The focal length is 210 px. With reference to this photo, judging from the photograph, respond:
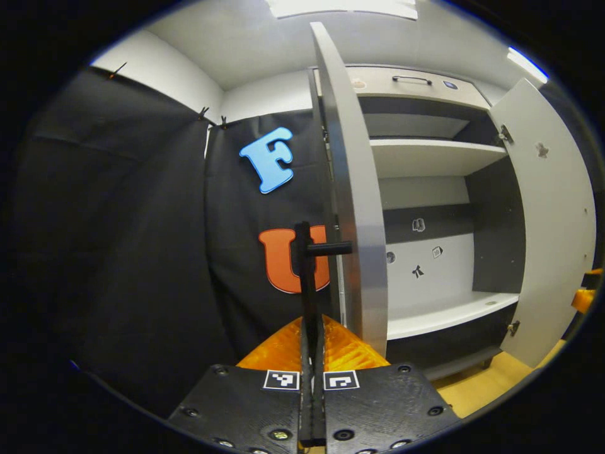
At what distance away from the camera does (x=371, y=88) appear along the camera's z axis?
30.6 cm

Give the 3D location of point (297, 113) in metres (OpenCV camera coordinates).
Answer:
(-0.035, -0.640, 0.855)

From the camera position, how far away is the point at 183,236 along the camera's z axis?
641mm

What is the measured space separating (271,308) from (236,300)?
0.495 feet

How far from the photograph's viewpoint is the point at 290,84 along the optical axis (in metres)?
1.26

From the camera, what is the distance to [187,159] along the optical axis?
0.68m

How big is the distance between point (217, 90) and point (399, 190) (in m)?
1.90

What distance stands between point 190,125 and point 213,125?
0.687ft

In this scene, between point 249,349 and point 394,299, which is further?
point 249,349

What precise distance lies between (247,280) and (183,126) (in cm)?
76.9

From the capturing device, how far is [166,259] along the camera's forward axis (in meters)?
0.55

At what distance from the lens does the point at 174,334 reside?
0.47 metres

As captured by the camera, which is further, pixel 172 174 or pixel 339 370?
pixel 172 174

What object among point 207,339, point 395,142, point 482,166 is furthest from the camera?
point 207,339

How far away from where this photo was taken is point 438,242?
50.5 centimetres

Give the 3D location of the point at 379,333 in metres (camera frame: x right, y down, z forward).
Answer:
(0.047, 0.077, 0.105)

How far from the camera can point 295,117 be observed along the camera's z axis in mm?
850

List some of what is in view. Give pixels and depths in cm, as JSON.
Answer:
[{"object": "black handle", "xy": [310, 277], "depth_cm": 12.3}]
